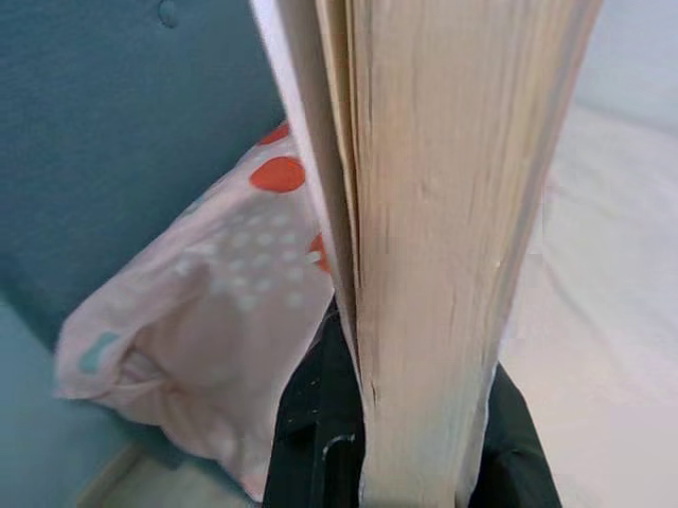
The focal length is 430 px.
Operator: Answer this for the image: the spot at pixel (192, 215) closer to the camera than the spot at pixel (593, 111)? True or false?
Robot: true
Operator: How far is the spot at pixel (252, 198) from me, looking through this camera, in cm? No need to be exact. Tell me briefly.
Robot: It's about 42 centimeters away.
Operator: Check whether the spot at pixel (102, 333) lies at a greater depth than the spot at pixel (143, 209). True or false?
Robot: false
